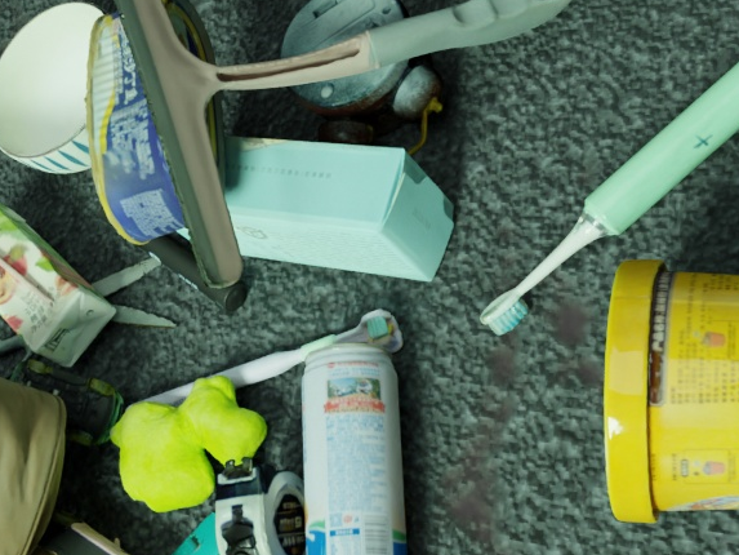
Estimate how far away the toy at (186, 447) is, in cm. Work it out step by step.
Opposite edges: (120, 479), (266, 423)
Physical size across the line of sight: about 9.3 cm
Size in pixels = sqrt((266 - 120)^2 + (479 - 423)^2) = 156 px
Focal length: about 1180 px
Distance = focal length * physical size / size in pixels = 1180 * 9.3 / 156 = 70.3 cm
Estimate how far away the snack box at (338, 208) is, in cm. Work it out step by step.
Opposite edges: (225, 196), (454, 215)
Physical size across the line of sight: about 13.4 cm
Size in pixels = sqrt((454 - 225)^2 + (215 - 196)^2) = 230 px
Distance = focal length * physical size / size in pixels = 1180 * 13.4 / 230 = 68.7 cm
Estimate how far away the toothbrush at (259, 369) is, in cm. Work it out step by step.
Opposite edges: (145, 399), (403, 338)
Physical size across the line of sight: about 15.9 cm
Size in pixels = sqrt((403 - 145)^2 + (399 - 338)^2) = 265 px
Distance = focal length * physical size / size in pixels = 1180 * 15.9 / 265 = 70.8 cm
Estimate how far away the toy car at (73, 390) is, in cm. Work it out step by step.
Opposite edges: (13, 369), (117, 420)
Physical size across the line of sight: about 7.5 cm
Size in pixels = sqrt((117 - 13)^2 + (420 - 369)^2) = 116 px
Distance = focal length * physical size / size in pixels = 1180 * 7.5 / 116 = 76.3 cm
